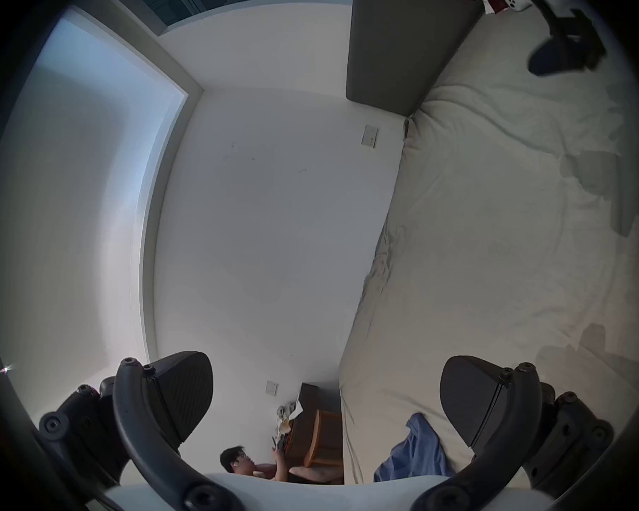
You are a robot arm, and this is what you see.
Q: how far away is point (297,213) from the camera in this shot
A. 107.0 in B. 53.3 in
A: B
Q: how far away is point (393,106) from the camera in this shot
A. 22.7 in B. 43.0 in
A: B
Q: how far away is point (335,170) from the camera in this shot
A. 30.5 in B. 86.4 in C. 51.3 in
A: C
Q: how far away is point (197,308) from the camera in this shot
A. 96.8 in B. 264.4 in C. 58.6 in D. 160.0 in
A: C
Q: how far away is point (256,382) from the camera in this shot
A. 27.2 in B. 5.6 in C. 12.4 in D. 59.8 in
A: D
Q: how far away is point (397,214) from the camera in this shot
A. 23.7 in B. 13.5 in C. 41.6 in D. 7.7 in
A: C
